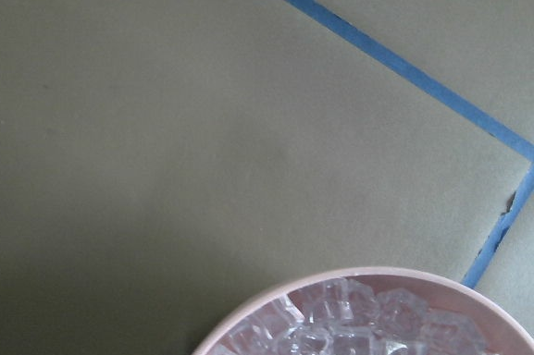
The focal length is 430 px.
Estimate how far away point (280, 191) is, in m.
0.286
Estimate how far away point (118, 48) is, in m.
0.273
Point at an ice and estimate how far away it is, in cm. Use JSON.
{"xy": [403, 311], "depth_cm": 23.9}
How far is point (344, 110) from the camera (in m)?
0.286
